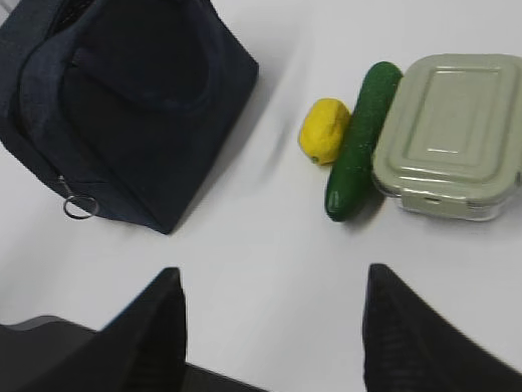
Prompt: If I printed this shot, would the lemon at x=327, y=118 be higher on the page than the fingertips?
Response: Yes.

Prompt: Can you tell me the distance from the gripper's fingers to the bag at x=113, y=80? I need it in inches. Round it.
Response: About 13 inches from the bag at x=113, y=80.

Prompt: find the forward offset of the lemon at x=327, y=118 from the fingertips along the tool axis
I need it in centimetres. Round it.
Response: Around 33 centimetres forward.

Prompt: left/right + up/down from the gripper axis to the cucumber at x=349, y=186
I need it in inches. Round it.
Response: Move 3 inches right and 3 inches down.

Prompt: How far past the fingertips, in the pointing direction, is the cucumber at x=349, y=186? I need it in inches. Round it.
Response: Roughly 10 inches.

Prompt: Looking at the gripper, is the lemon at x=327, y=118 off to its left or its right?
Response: From what I can see, right.

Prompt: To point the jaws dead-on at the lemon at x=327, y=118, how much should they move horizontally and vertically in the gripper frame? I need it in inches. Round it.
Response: It's 2 inches right and 2 inches down in the gripper's frame.

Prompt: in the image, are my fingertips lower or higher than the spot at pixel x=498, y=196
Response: The fingertips are lower in the image.

